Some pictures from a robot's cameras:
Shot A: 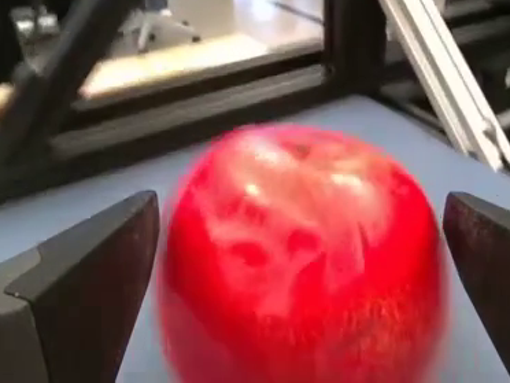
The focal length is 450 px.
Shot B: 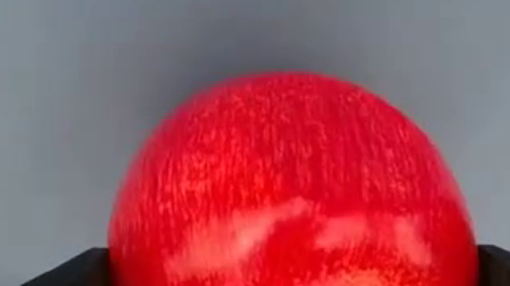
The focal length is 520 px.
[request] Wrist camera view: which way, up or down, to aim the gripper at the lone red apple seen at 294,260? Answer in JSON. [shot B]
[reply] {"value": "up"}
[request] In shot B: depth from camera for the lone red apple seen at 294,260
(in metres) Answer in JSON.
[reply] {"value_m": 0.079}
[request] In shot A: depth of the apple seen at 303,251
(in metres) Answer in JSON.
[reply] {"value_m": 0.089}
